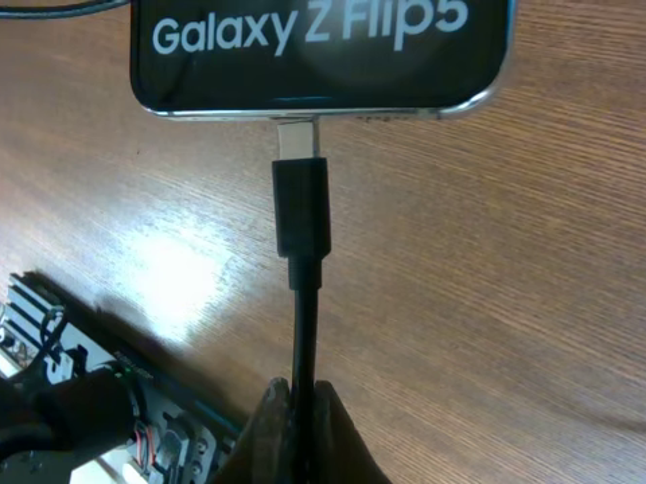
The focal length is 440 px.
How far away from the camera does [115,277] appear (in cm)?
38.6

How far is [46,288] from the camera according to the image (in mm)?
439

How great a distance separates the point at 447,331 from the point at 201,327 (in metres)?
0.189

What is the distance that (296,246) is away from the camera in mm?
86

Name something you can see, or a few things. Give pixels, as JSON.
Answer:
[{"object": "charger cable", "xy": [304, 323]}]

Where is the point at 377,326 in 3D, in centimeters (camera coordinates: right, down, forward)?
(3.3, 5.2, 27.1)

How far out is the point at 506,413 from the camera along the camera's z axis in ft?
0.783

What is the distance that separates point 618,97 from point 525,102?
0.129 feet

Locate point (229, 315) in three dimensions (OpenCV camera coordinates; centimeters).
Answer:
(-7.0, 5.5, 32.5)

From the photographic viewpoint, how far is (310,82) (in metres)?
0.073

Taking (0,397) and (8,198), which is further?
(8,198)

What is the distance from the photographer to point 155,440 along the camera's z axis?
32.2 cm

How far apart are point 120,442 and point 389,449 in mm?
200

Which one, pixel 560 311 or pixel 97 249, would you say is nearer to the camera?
pixel 560 311

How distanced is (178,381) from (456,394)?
0.222 m

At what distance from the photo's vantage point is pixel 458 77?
65 mm

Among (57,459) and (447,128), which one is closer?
(447,128)

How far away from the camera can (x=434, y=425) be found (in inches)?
10.16
